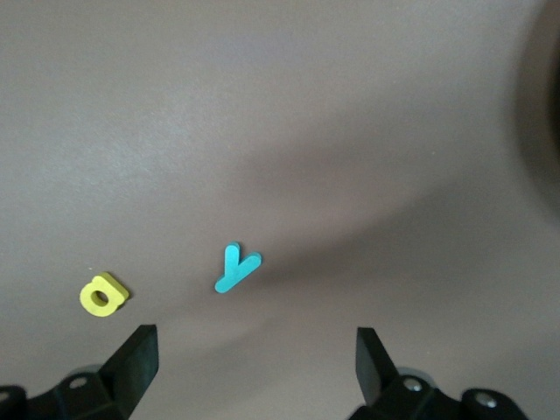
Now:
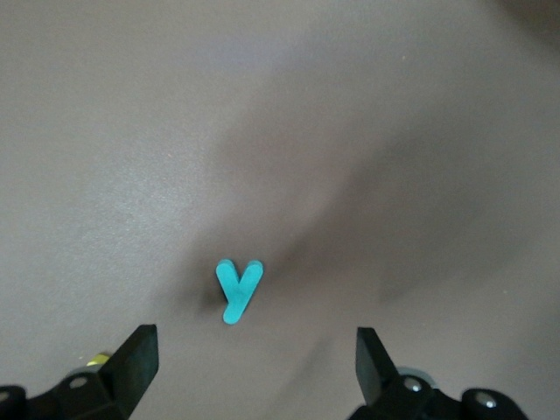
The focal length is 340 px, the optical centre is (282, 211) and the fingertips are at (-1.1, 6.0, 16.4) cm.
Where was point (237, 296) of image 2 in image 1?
[233, 273]
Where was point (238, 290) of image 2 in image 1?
[235, 270]
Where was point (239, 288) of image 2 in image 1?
[237, 268]
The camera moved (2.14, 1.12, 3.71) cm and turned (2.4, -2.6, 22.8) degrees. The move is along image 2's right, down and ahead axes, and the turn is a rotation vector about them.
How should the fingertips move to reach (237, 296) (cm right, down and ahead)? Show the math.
In image 1: (233, 273)
Lens distortion: small
Without the rotation = (233, 273) rotated by (-2.4, 2.6, -22.8) degrees = (279, 298)
Parallax in x = 279 − 237 = 42 px
Pixels from centre = 279 − 282 = -3 px
Depth = (focal length × move right − pixels from centre × move ahead) ÷ parallax = (340 × 2.14 − (-3) × 3.71) ÷ 42 = (727.6 − (-11.13)) ÷ 42 = 738.73 ÷ 42 = 17.6 cm
Right of the camera = (x − centre x) × depth ÷ focal length = (237 − 282) × 17.6 ÷ 340 = -2.3 cm
Down from the camera = (y − centre y) × depth ÷ focal length = (296 − 211) × 17.6 ÷ 340 = 4.4 cm
From the fingertips = (right, down, depth) − fingertips = (-2.3, 4.4, 17.6) − (-1.1, 6.0, 16.4) = (-1.2, -1.6, 1.2) cm
If I closed now, would that point be between the fingertips? maybe
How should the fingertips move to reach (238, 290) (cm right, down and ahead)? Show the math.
In image 1: (235, 270)
Lens distortion: small
Without the rotation = (235, 270) rotated by (-2.4, 2.6, -22.8) degrees = (279, 295)
Parallax in x = 279 − 238 = 41 px
Pixels from centre = 279 − 282 = -3 px
Depth = (focal length × move right − pixels from centre × move ahead) ÷ parallax = (340 × 2.14 − (-3) × 3.71) ÷ 41 = (727.6 − (-11.13)) ÷ 41 = 738.73 ÷ 41 = 18.0 cm
Right of the camera = (x − centre x) × depth ÷ focal length = (238 − 282) × 18.0 ÷ 340 = -2.3 cm
Down from the camera = (y − centre y) × depth ÷ focal length = (290 − 211) × 18.0 ÷ 340 = 4.2 cm
From the fingertips = (right, down, depth) − fingertips = (-2.3, 4.2, 18.0) − (-1.1, 6.0, 16.4) = (-1.2, -1.8, 1.6) cm
If I closed now, would that point be between the fingertips? no
